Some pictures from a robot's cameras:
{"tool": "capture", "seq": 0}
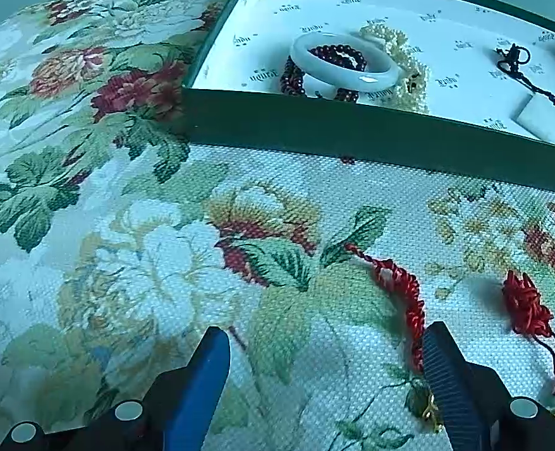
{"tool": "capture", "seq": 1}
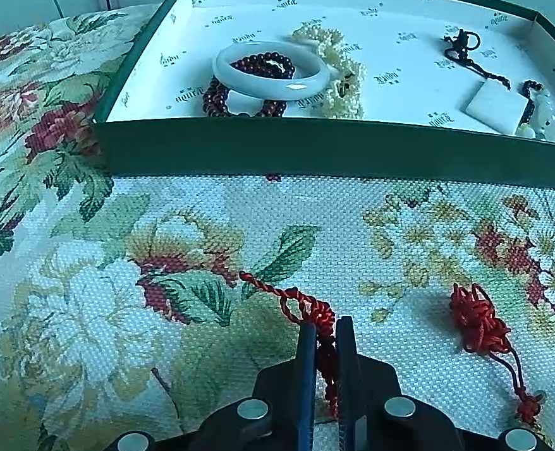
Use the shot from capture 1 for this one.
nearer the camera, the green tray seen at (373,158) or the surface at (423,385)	the surface at (423,385)
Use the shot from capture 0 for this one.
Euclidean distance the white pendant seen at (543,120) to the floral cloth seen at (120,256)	276 mm
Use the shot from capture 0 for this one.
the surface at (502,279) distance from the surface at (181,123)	184 mm
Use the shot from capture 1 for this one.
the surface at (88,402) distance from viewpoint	123 mm
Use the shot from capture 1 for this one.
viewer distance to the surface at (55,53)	274 mm
